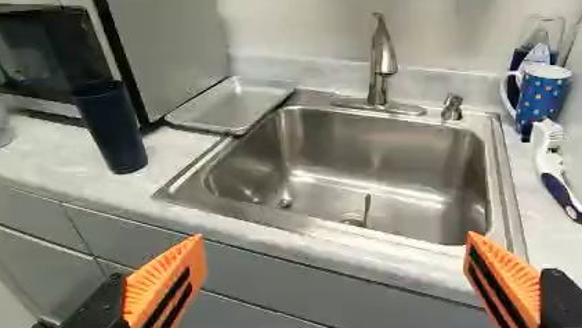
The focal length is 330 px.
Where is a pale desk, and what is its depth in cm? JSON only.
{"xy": [50, 166], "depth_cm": 67.9}
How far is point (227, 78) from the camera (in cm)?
102.6
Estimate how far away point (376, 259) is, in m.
0.47
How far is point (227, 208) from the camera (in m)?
0.57
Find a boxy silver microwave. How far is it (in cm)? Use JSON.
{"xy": [174, 35], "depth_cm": 79.1}
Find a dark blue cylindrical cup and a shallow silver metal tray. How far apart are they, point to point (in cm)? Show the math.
Dark blue cylindrical cup: pixel (109, 128), depth ≈ 58.7 cm
Shallow silver metal tray: pixel (230, 105), depth ≈ 91.7 cm
Difference across the image ≈ 15.4 cm
Depth difference = 91.7 - 58.7 = 33.0 cm
Distance = √(difference across the image² + depth difference²) = √(15.4² + 33.0²) = 36.4 cm
